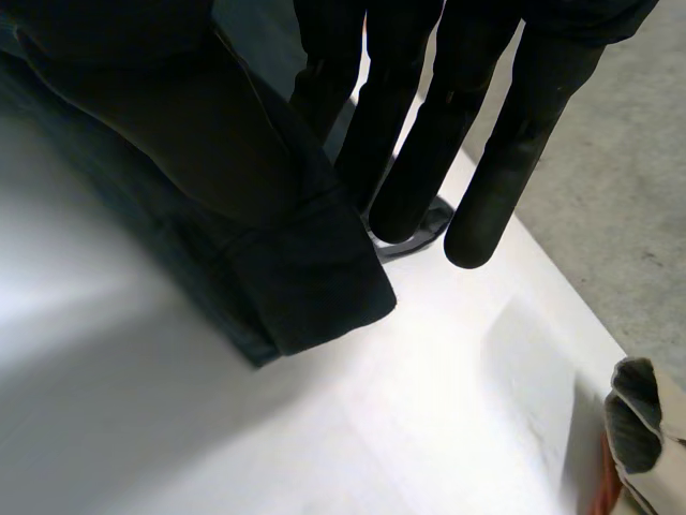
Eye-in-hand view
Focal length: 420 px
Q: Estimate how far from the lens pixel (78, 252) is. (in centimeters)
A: 18.7
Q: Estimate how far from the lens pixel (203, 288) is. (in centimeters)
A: 20.9
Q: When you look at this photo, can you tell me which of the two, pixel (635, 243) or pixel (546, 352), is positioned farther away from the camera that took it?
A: pixel (635, 243)
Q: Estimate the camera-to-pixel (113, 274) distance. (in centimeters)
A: 19.1
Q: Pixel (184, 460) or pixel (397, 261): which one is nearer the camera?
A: pixel (184, 460)
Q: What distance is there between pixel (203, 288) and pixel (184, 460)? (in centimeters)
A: 7.8
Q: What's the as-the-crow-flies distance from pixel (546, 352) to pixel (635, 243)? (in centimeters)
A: 28.6
